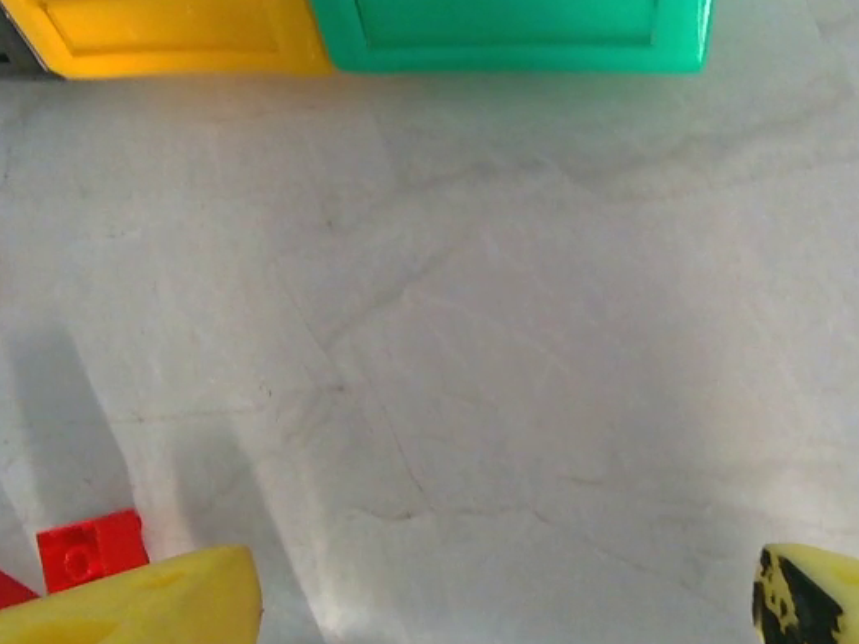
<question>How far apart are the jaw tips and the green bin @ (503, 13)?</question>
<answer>16 cm.</answer>
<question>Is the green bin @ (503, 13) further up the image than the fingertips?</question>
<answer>Yes.</answer>
